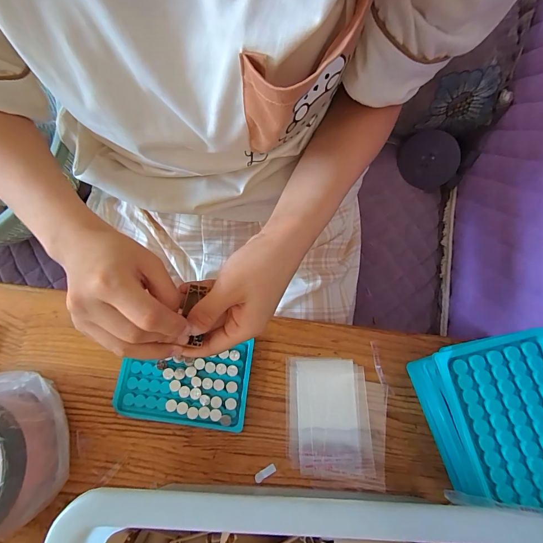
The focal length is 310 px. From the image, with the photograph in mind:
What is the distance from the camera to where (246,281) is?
222 millimetres

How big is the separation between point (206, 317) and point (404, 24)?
0.24 m

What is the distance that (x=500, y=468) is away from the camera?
0.24 m

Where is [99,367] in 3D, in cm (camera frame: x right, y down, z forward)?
(-18.1, 10.1, 32.4)

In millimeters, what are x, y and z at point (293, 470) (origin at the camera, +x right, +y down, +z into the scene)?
(20, 193, 303)

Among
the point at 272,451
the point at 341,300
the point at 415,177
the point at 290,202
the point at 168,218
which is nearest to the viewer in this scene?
the point at 290,202

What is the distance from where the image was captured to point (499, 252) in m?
0.38

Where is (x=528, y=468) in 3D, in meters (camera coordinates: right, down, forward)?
(0.191, 0.147, 0.238)

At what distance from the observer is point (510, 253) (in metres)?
0.36

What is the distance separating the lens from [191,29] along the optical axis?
0.18 metres

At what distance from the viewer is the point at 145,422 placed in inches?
12.24

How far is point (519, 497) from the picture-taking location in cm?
23.3

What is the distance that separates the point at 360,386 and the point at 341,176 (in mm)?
211

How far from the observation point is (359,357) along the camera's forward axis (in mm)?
336

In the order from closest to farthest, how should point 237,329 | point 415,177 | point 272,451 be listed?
point 237,329 → point 272,451 → point 415,177

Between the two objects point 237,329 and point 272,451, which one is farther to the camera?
point 272,451

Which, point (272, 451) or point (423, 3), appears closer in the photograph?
point (423, 3)

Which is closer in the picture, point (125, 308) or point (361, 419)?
point (125, 308)

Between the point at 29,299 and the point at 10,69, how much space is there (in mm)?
222

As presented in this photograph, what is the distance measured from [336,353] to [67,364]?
11.19 inches

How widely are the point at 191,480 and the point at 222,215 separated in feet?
0.87

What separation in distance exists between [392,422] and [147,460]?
24.5cm

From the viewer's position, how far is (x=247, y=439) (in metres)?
0.31
